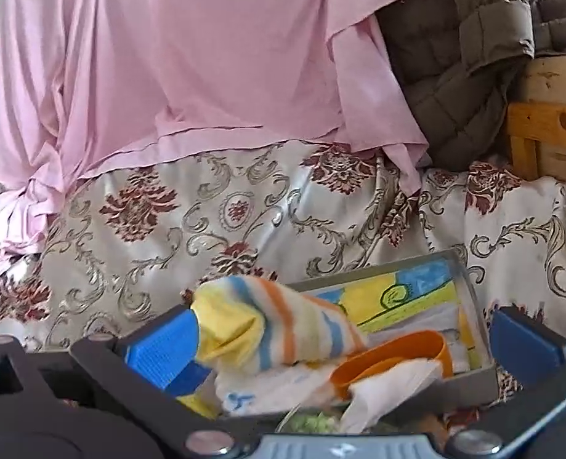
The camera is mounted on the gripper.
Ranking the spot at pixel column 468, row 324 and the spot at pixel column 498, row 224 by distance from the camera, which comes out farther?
The spot at pixel column 498, row 224
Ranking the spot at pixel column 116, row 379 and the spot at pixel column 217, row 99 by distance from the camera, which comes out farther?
The spot at pixel column 217, row 99
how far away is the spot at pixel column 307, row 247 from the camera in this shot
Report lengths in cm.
67.2 cm
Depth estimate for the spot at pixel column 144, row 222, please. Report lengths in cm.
76.8 cm
